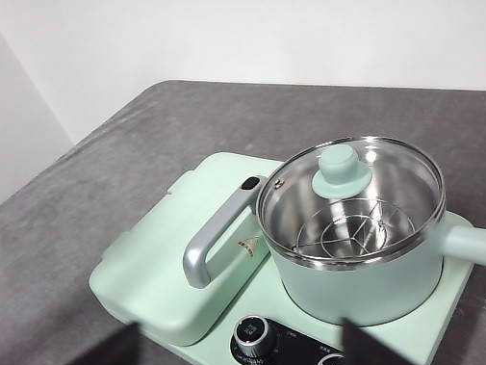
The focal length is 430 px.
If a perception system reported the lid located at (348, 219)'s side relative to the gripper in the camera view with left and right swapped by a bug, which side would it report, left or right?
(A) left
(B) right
(A)
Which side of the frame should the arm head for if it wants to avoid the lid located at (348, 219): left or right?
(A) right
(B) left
(B)
